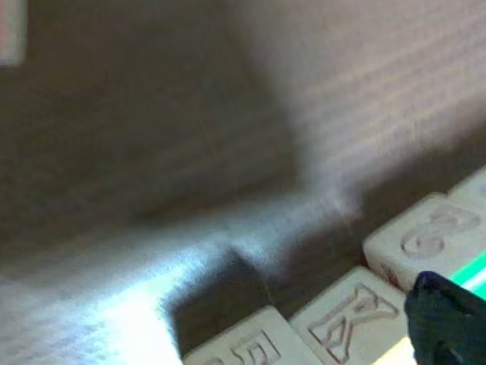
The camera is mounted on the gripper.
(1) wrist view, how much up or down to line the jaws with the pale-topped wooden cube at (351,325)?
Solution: 1.9 cm down
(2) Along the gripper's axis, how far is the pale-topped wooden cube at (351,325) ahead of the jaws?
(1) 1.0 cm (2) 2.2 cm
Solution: 1
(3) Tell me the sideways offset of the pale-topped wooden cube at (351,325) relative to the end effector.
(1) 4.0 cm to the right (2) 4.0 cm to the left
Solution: 1
